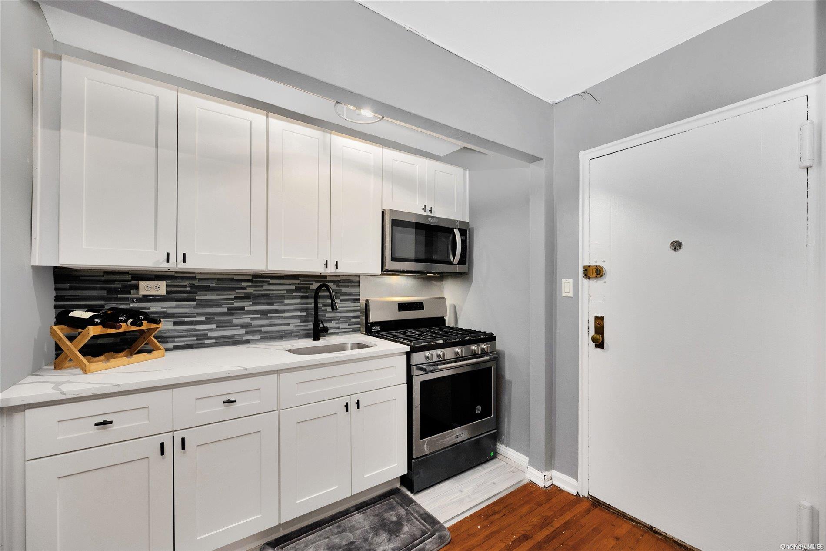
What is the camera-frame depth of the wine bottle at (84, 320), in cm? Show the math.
Opposite edges: (55, 316), (121, 326)
Actual size across the line of sight ≈ 29.2 cm
Size in the image = √((121 − 55)² + (326 − 316)²) = 67 px
Focal length ≈ 350 px
Distance = focal length × actual size ÷ size in the image = 350 × 29.2 ÷ 67 = 152.5 cm
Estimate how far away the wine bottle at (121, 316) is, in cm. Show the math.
Opposite edges: (99, 313), (143, 322)
Actual size across the line of sight ≈ 20.7 cm
Size in the image = √((143 − 99)² + (322 − 313)²) = 45 px
Distance = focal length × actual size ÷ size in the image = 350 × 20.7 ÷ 45 = 161.0 cm
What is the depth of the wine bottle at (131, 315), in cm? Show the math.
Opposite edges: (101, 311), (161, 321)
Actual size across the line of sight ≈ 29.9 cm
Size in the image = √((161 − 101)² + (321 − 311)²) = 61 px
Distance = focal length × actual size ÷ size in the image = 350 × 29.9 ÷ 61 = 171.6 cm
